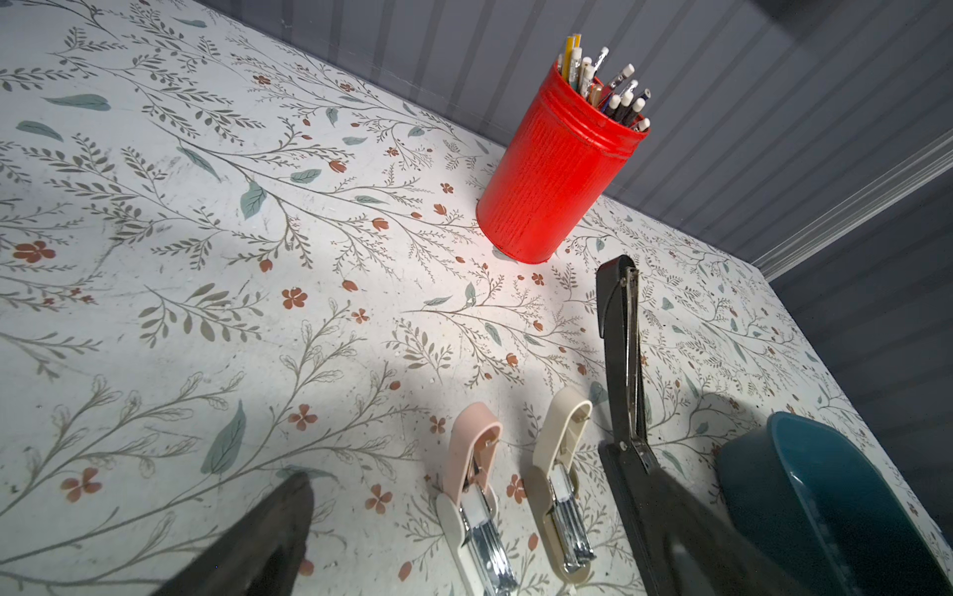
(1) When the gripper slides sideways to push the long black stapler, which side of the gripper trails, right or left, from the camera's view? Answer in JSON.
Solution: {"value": "left"}
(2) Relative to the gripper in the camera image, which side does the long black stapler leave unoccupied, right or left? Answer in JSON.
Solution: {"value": "left"}
